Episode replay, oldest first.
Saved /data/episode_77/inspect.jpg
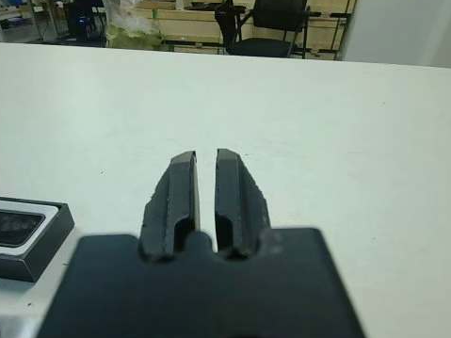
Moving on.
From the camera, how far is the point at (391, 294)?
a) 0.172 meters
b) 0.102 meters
a
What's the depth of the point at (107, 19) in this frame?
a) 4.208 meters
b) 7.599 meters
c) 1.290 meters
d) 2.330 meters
d
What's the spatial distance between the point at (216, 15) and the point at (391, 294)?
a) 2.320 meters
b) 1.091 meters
a
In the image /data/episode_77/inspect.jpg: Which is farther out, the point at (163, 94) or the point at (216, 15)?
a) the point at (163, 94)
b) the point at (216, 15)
b
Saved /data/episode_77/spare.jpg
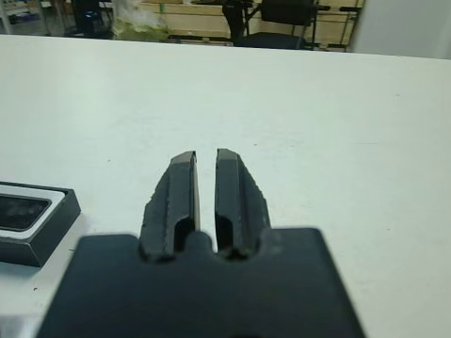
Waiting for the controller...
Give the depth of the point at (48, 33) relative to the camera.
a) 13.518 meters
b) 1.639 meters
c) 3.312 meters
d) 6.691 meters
c
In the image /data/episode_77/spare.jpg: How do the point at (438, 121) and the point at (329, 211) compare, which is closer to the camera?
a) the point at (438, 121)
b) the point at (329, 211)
b
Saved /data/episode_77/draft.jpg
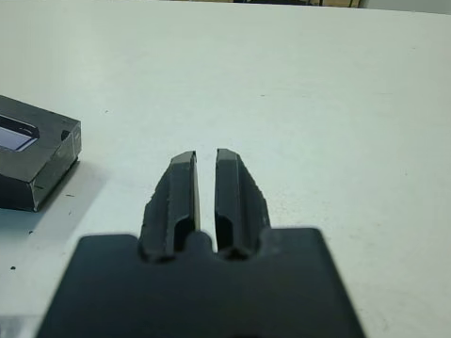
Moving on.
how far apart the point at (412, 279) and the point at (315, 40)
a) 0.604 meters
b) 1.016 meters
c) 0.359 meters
c
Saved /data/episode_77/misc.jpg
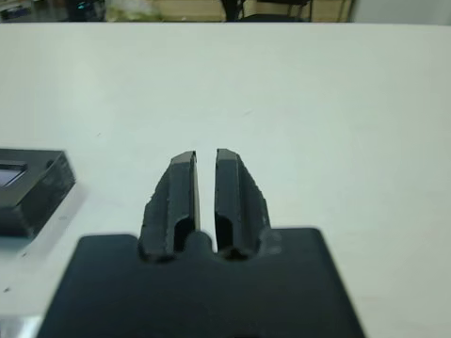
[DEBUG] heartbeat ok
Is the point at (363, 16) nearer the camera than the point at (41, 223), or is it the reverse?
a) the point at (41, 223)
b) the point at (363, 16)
a
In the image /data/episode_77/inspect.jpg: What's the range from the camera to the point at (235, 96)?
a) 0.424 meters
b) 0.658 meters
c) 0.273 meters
a
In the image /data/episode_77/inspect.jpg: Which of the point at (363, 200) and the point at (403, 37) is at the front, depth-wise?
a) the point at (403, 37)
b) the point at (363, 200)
b
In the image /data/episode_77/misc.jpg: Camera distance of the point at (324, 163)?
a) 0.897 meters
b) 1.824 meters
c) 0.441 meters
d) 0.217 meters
d
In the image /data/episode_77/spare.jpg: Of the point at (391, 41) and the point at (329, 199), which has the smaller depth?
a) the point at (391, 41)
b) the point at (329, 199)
b
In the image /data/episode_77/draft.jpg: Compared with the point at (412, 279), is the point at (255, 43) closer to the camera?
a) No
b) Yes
a
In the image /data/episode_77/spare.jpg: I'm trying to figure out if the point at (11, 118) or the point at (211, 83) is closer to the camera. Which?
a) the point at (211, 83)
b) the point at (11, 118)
b
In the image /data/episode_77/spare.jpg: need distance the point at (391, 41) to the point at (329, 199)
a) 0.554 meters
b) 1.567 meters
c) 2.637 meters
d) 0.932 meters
c
